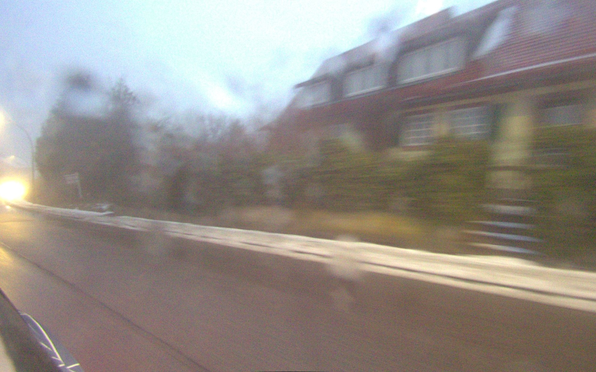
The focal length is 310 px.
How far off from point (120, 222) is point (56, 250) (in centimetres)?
523

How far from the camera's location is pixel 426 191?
20.2ft

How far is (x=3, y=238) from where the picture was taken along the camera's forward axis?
9632mm

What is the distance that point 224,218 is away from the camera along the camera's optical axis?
34.5ft

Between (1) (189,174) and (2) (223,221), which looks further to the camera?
(1) (189,174)

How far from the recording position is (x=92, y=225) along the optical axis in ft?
41.7

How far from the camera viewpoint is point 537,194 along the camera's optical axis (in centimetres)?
582

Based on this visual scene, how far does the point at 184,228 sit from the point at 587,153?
10097 millimetres

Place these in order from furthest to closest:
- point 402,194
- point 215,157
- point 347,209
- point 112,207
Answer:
1. point 112,207
2. point 215,157
3. point 347,209
4. point 402,194

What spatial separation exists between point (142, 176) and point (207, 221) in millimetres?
4934

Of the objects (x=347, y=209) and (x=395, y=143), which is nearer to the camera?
(x=347, y=209)

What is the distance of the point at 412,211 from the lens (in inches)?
251

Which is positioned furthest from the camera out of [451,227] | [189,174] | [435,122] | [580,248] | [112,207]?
[112,207]

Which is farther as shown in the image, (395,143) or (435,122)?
(395,143)

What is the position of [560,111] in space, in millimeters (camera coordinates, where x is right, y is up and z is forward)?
(6099, 1639, 7076)

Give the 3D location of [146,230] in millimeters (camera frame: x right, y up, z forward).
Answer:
(-5026, -1528, 10603)

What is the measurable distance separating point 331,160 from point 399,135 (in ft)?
13.0

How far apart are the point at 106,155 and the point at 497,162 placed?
16378mm

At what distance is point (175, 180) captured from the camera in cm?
1221

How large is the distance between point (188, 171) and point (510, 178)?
9.75 meters

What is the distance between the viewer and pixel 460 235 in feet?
19.5

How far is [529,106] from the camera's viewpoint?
7352mm

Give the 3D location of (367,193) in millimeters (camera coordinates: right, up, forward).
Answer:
(1680, -188, 6990)
